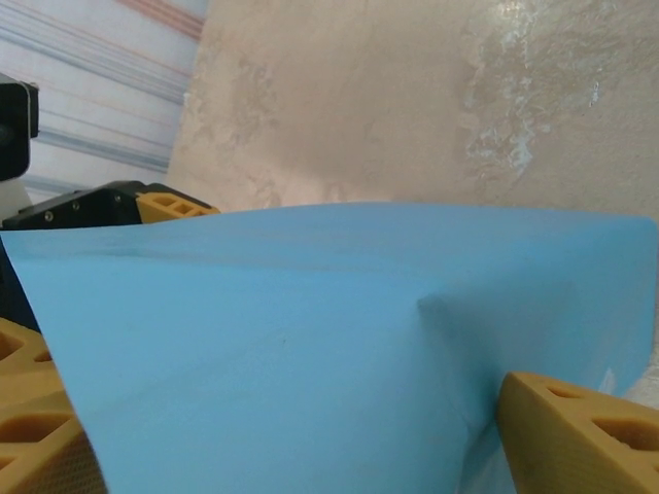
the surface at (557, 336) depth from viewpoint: 117mm
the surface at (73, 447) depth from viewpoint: 65mm
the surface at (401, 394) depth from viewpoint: 75mm
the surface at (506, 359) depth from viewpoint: 98mm
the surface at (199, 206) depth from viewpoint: 220mm
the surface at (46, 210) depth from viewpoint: 185mm
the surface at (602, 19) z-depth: 201mm
